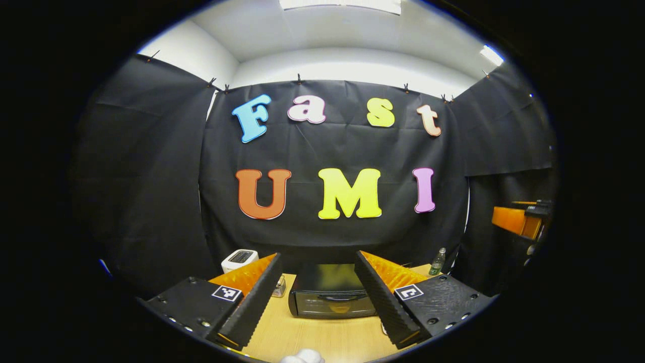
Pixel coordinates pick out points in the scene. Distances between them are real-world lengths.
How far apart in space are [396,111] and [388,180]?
0.502 m

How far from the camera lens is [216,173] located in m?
0.729

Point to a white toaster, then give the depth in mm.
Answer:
[240,259], 532 mm

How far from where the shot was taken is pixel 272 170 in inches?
30.35

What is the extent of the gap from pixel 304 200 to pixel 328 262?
1.247ft

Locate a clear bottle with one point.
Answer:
[437,262]

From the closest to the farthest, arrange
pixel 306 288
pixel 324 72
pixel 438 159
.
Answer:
pixel 306 288 < pixel 438 159 < pixel 324 72

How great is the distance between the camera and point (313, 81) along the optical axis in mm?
828

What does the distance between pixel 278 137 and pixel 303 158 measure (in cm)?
18.8

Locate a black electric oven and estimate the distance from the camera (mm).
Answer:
(330, 298), 329 mm

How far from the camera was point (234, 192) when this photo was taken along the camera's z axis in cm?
74.9

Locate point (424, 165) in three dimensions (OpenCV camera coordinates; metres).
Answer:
(0.592, -0.122, 0.780)

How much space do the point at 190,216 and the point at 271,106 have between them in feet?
2.708

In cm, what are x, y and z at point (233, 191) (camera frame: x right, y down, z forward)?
(-45.3, 4.4, 74.9)

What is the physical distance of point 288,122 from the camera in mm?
799

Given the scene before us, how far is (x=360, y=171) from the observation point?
2.586 ft

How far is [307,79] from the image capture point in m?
0.887

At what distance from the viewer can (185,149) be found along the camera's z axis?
1.936 ft

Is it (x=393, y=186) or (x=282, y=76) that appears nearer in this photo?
(x=393, y=186)

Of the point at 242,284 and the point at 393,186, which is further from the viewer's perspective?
the point at 393,186
